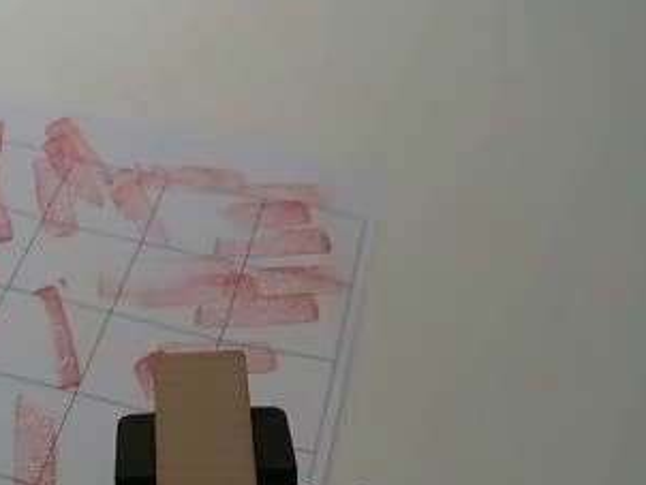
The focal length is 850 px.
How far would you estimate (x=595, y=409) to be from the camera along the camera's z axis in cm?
29.0

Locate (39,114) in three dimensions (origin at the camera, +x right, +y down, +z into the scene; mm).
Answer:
(-117, -53, 334)

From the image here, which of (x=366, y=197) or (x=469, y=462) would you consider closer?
(x=469, y=462)

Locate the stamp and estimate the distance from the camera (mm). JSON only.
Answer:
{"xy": [204, 473], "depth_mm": 151}

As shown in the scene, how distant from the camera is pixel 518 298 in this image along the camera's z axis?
1.025 ft

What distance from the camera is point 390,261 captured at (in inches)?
12.37

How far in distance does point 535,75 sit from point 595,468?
6.95 inches

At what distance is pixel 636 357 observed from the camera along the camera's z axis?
305mm

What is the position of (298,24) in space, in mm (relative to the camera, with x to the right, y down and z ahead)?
(-12, -100, 386)

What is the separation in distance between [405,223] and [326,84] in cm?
7.8

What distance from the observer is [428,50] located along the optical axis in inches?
15.13

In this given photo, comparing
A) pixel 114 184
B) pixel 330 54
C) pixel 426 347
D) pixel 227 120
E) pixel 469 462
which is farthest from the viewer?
pixel 330 54

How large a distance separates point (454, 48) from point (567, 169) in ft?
0.25

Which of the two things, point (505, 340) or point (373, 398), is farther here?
point (505, 340)

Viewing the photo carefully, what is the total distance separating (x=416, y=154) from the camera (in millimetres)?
347

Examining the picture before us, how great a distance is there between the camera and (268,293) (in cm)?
29.9

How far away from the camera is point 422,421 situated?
0.912 ft

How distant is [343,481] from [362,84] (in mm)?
175
